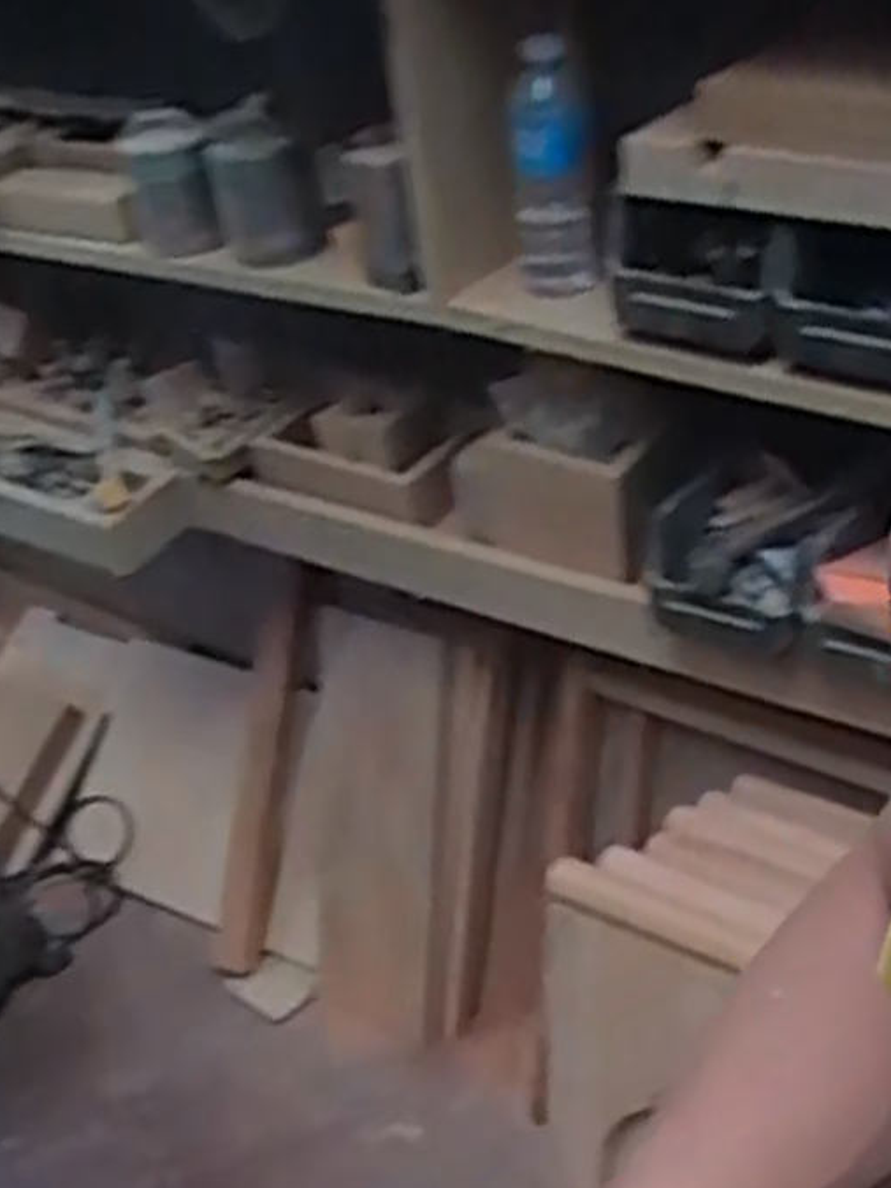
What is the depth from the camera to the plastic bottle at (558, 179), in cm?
103.3
